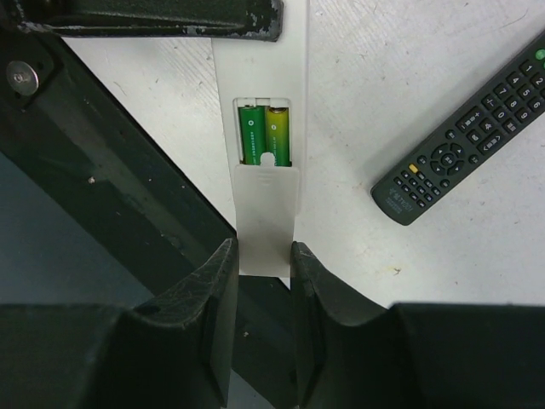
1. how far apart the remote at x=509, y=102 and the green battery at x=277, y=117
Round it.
Just about 22 centimetres.
